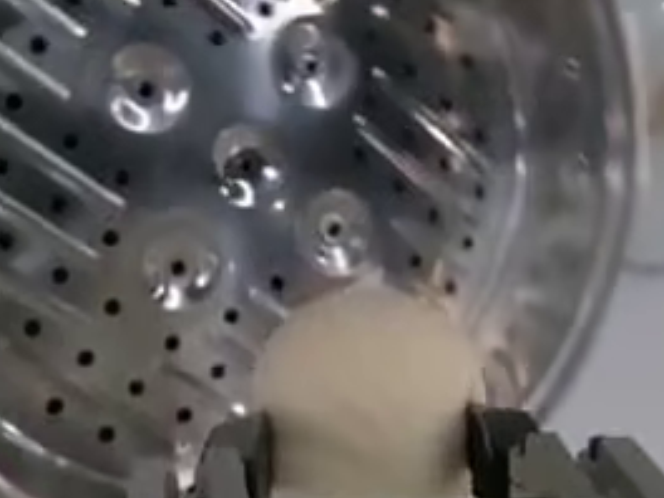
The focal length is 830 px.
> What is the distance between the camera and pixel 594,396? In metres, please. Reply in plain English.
It's about 0.650 m away.
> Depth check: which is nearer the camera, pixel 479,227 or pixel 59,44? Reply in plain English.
Pixel 59,44 is closest.
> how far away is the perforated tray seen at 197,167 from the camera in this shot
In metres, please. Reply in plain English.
0.346 m or so.
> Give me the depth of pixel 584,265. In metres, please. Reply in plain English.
The camera is 0.365 m from pixel 584,265.
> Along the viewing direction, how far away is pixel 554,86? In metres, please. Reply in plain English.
It's about 0.382 m away.
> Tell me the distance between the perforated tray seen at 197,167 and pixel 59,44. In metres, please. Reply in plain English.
Estimated: 0.072 m.
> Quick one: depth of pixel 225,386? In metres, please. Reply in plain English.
Looks like 0.364 m.
